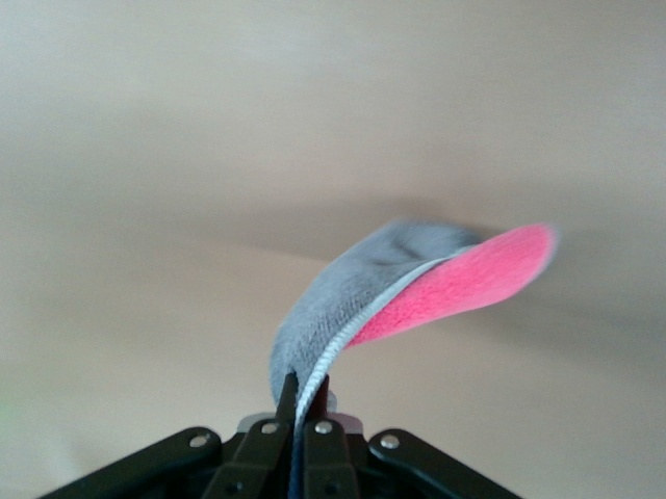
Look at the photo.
### From the camera, how far is the spot at pixel [540, 58]? Use a full sentence.
The spot at pixel [540, 58] has a depth from the camera of 11.7 inches.

### How far is the towel near [394, 292] to the spot at pixel [540, 58]? Use a full sentence.
The segment joining the towel near [394, 292] and the spot at pixel [540, 58] has a length of 9.6 inches.

### camera to the spot at pixel [372, 445] distance pls
Use a full sentence.
The z-distance from the camera to the spot at pixel [372, 445] is 4.3 inches.

### Given the towel near [394, 292] and the spot at pixel [598, 232], return the one closer to the camera. Use a full sentence.
Of the towel near [394, 292] and the spot at pixel [598, 232], the lower depth value goes to the towel near [394, 292].

### Tell me the distance between the camera and the spot at pixel [478, 276]. Use a full sentence.
The distance from the camera to the spot at pixel [478, 276] comes out to 10.6 inches.

